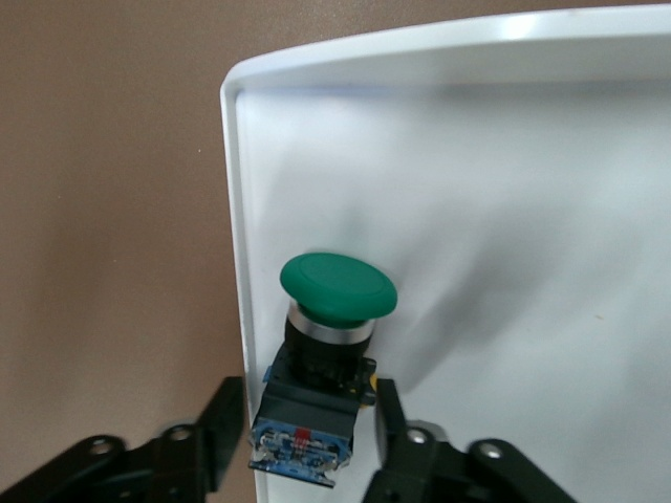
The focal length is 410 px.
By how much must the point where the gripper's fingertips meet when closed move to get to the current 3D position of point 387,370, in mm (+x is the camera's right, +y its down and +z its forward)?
(31, -11, 3)

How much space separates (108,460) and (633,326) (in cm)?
17.3

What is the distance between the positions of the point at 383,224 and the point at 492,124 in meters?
0.048

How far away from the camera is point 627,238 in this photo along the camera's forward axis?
5.30 inches

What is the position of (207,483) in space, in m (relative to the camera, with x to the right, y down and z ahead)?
(-0.037, 0.065, 0.113)

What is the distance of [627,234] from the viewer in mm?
134

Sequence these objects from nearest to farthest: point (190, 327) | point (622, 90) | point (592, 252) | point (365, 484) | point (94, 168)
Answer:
point (622, 90), point (592, 252), point (365, 484), point (94, 168), point (190, 327)

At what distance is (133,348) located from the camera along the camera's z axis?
0.857 feet

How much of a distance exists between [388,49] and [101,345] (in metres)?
0.262

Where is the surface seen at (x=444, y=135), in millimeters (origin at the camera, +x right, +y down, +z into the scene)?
(34, -38, 131)

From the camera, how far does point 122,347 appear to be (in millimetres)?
262

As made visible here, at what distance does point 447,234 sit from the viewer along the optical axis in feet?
0.471

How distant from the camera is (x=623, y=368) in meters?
0.150

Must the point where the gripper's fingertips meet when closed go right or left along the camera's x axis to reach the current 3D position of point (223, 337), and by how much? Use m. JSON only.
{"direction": "left", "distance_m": 0.061}

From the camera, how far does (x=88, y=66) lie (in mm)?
213

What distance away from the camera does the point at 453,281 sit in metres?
0.150

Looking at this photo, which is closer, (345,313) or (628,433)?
(345,313)

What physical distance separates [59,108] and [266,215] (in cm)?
16.1

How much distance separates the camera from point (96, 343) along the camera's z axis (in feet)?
0.860

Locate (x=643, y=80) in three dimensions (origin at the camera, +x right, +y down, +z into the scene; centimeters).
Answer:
(8.6, -4.9, 11.3)

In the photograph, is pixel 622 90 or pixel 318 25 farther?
pixel 318 25

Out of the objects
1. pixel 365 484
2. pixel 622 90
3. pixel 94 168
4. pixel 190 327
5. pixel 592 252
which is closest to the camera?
pixel 622 90

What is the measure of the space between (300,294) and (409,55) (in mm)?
77

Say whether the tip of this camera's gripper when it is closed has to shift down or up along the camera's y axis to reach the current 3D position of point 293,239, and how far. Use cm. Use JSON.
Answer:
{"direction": "up", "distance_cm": 6.5}

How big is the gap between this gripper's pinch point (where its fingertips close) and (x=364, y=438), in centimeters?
3.5

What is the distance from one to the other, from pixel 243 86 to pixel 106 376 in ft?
0.760

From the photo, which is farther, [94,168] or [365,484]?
[94,168]
